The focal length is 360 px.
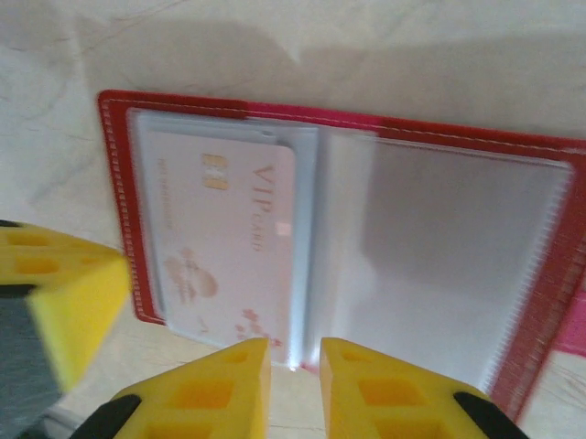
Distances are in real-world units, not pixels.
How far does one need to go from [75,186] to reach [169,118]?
0.077 metres

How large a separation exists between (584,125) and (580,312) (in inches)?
2.07

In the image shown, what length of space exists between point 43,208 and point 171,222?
0.091 meters

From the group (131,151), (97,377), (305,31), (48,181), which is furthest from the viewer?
(97,377)

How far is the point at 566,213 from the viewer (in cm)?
9.3

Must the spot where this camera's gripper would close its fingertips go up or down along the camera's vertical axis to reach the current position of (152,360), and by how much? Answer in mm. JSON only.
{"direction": "down", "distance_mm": 41}

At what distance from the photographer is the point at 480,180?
0.327 feet

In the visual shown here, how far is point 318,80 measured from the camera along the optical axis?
0.349 ft

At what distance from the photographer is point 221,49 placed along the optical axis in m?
0.114

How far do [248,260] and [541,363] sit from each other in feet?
0.329

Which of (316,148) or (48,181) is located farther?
(48,181)

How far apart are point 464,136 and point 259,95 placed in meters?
0.062

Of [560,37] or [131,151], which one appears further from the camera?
[131,151]

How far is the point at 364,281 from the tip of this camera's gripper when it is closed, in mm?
36

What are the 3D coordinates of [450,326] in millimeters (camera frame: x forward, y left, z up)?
(119, -54, -35)

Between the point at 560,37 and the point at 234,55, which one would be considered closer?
the point at 560,37

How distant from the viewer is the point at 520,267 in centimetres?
10.5

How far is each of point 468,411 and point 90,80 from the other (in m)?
0.159

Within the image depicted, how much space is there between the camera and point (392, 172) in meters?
0.102

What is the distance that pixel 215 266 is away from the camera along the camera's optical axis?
13.8cm

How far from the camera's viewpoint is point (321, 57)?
104 millimetres

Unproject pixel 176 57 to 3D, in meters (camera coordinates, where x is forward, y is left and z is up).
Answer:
(0.121, 0.038, 0.056)

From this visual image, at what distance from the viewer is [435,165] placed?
10.1 centimetres

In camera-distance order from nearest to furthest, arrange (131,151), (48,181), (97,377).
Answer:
(131,151) < (48,181) < (97,377)

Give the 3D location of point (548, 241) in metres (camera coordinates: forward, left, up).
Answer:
(0.098, -0.072, -0.006)

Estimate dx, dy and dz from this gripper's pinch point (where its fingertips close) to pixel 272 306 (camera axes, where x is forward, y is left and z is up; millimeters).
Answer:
(42, 8, 3)

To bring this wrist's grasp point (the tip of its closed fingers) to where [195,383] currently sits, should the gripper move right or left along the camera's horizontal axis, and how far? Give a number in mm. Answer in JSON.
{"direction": "left", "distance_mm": 20}
